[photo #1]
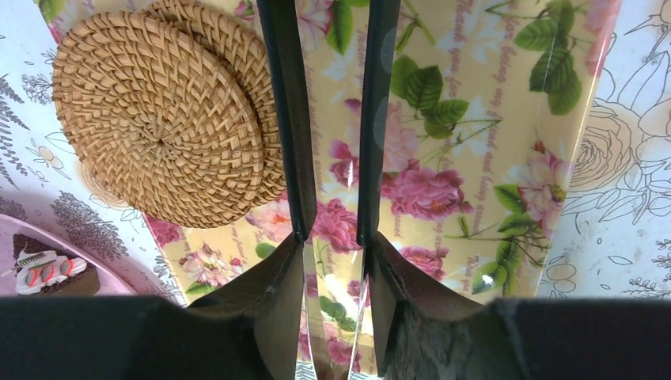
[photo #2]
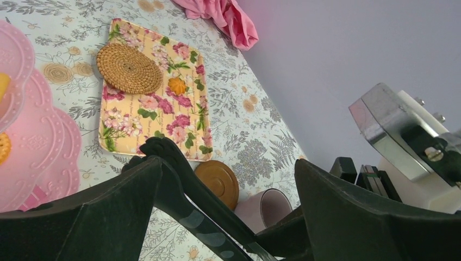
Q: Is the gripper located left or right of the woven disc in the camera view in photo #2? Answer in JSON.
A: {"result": "right"}
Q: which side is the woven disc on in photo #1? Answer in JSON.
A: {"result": "left"}
